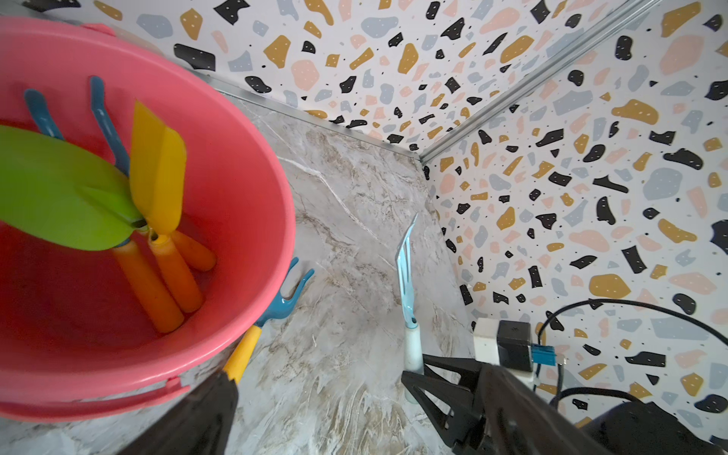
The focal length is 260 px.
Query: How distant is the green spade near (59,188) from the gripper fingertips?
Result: 8.8 inches
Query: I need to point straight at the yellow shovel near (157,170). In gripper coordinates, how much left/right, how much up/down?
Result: left 5.7 inches, up 1.8 inches
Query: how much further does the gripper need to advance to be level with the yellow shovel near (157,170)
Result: 4.7 inches
